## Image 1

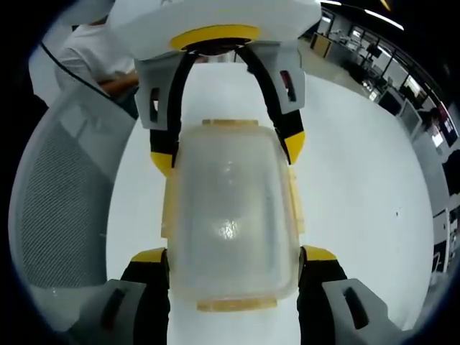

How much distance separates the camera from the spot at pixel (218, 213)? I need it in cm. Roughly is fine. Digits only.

16

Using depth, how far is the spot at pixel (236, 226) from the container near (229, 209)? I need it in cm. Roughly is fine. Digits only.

2

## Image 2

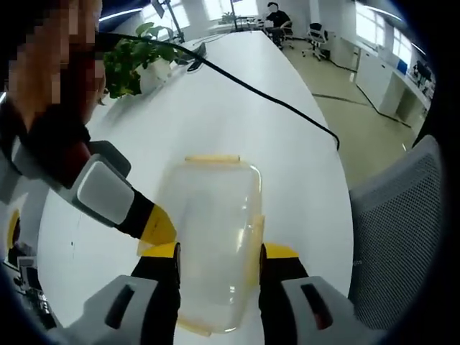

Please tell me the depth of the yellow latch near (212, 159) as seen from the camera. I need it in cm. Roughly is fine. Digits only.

25

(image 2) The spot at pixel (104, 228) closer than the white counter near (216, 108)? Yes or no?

yes

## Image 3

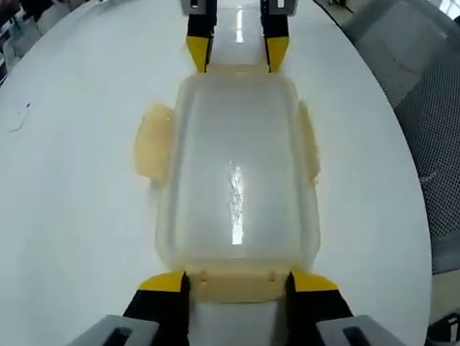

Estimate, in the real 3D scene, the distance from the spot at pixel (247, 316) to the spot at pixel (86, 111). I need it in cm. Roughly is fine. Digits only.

26

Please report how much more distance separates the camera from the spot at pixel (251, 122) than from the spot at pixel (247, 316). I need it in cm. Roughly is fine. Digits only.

5

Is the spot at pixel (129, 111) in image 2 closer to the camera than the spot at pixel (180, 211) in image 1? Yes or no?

no

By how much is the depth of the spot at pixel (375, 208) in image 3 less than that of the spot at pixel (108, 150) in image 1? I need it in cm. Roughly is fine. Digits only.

8

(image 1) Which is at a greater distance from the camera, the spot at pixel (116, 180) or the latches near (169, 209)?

spot at pixel (116, 180)

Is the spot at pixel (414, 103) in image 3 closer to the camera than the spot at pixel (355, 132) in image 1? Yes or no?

yes

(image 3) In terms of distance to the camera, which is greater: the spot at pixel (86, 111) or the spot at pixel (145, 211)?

spot at pixel (86, 111)

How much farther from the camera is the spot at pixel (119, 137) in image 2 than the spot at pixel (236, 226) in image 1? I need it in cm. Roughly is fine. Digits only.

20

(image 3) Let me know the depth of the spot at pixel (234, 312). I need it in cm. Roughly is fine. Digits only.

11

